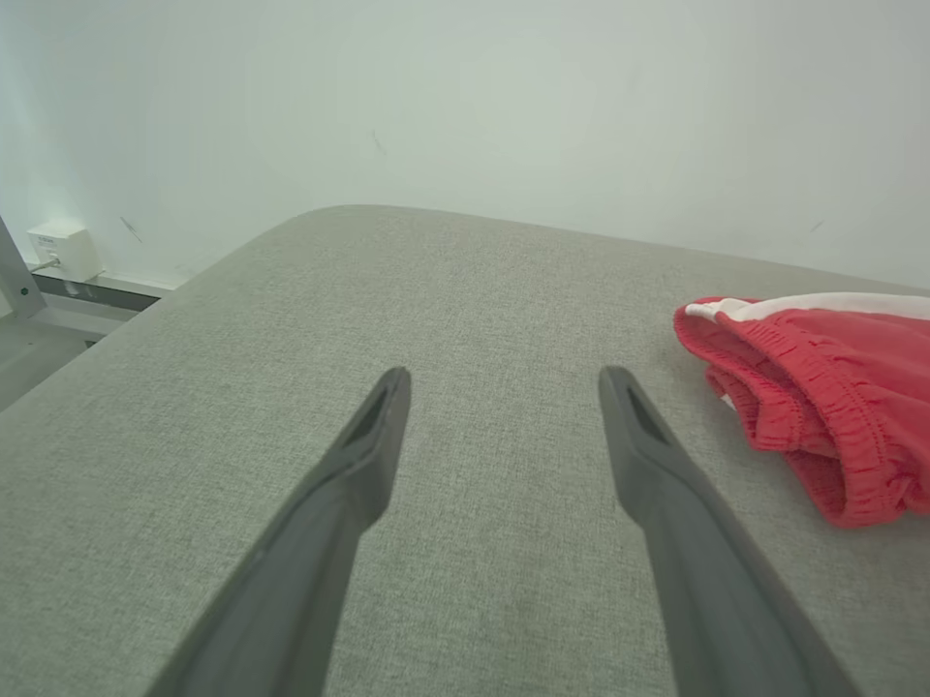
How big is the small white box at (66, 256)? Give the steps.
Real size ≈ 11.0 cm
Edge pixels: (53, 222), (77, 281)
Size in the image = √((77 − 53)² + (281 − 222)²) = 64 px
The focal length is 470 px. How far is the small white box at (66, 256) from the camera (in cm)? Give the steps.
Distance = focal length × real size / size in the image = 470 × 11.0 / 64 = 80.8 cm
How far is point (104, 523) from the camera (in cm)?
19.3
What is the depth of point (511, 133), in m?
0.598
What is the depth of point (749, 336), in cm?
22.0
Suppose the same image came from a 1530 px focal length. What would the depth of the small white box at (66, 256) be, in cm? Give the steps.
Distance = focal length × real size / size in the image = 1530 × 11.0 / 64 = 263.0 cm
